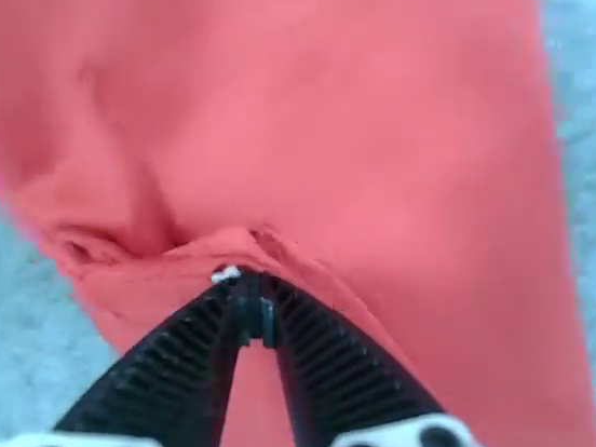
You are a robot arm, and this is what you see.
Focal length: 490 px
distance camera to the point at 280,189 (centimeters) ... 13.4
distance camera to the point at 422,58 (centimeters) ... 12.2
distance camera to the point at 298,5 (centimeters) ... 11.8
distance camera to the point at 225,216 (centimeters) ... 13.7
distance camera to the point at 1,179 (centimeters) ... 12.7
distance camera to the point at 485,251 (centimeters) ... 14.2
